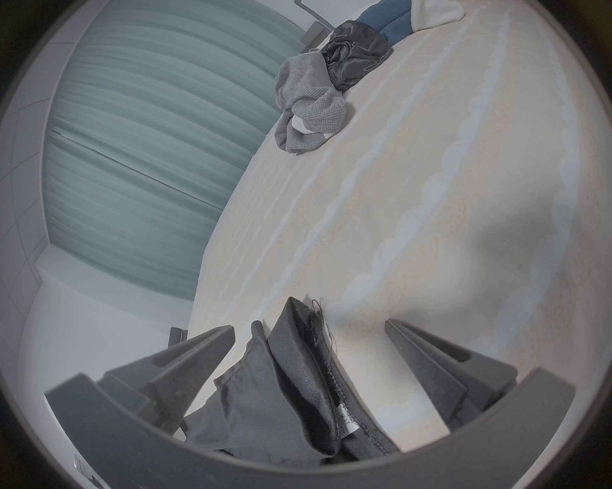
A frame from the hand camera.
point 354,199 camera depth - 142 mm.
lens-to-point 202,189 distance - 1284 mm.
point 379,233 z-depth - 112 mm.
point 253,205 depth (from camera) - 416 mm.
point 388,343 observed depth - 80 mm.
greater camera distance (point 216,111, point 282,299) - Point 216,111.
